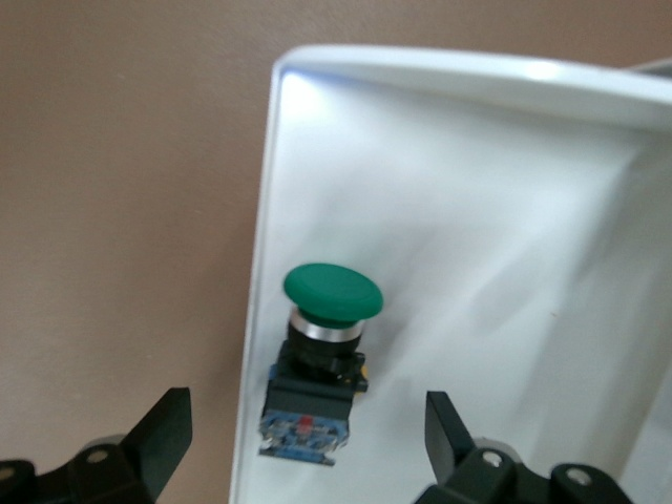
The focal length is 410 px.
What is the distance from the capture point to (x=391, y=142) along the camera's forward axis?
5.73 inches

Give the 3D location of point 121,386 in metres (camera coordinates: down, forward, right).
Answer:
(0.094, 0.283, -0.153)

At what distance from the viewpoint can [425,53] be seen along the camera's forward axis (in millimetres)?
111

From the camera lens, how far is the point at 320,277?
153 millimetres

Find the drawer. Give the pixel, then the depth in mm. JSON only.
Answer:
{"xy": [473, 210], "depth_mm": 153}

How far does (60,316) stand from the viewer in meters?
0.266

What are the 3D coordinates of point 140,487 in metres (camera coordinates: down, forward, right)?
(0.052, 0.089, -0.044)

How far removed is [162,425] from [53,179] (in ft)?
0.618

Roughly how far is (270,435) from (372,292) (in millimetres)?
71

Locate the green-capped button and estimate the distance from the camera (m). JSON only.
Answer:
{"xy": [331, 292], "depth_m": 0.148}

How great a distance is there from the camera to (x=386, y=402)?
181 mm

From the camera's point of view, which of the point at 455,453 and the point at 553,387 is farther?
the point at 553,387

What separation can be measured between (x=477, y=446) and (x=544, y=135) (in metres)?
0.108

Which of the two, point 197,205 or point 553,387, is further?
point 197,205

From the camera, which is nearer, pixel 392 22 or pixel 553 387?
pixel 553 387

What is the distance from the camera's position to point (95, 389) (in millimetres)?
284

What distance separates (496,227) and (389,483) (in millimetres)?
134

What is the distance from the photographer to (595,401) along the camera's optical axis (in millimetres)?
170

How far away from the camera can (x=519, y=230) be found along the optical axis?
0.511 feet
